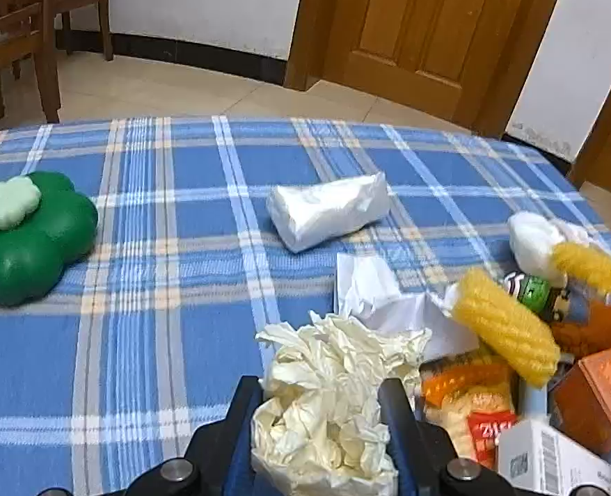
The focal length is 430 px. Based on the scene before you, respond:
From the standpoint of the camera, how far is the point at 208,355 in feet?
0.606

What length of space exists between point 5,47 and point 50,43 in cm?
27.7

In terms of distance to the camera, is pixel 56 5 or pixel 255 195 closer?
pixel 255 195

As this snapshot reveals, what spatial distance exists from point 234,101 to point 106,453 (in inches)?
67.05

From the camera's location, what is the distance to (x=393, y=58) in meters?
1.824

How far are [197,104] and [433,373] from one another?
5.424 feet

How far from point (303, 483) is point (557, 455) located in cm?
10.3

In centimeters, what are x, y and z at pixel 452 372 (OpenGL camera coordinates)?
(6.8, -5.7, -18.3)

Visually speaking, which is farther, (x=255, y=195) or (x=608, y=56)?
(x=608, y=56)

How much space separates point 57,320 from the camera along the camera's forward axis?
0.182m

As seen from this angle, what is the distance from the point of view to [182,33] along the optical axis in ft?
6.002

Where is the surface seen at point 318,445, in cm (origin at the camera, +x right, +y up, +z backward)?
(0.3, -4.7, -9.4)

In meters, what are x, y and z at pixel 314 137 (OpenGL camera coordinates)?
(0.007, 0.092, -0.349)

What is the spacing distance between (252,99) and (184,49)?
0.535m

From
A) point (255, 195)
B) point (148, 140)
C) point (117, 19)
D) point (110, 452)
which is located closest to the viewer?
point (110, 452)

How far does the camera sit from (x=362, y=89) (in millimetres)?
1958

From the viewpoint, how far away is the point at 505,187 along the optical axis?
0.347m

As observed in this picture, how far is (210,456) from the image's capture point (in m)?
0.078

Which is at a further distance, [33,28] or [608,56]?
[608,56]

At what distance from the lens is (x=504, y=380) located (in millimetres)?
175

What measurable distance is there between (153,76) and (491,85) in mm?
1536

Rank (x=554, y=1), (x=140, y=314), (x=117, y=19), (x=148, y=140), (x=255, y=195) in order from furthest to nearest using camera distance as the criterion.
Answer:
1. (x=117, y=19)
2. (x=554, y=1)
3. (x=148, y=140)
4. (x=255, y=195)
5. (x=140, y=314)

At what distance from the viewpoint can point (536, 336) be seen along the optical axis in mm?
158
